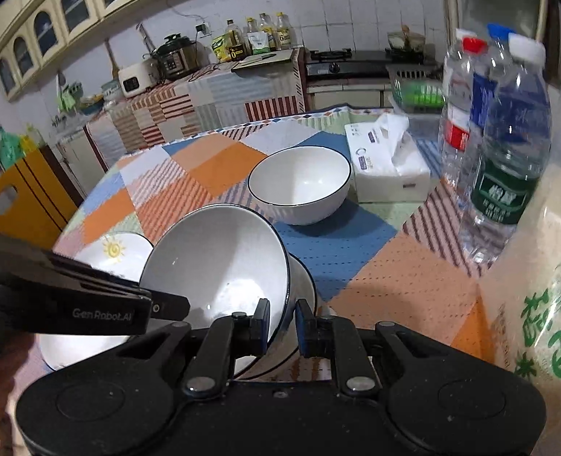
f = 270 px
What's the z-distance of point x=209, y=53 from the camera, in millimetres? approx. 1366 millimetres
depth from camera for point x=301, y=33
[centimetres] approx. 125.9 centimetres
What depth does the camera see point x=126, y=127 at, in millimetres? approx. 1306 millimetres
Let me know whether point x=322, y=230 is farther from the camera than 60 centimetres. no
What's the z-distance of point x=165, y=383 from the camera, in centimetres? approx. 5.2 centimetres
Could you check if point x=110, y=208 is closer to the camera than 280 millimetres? no
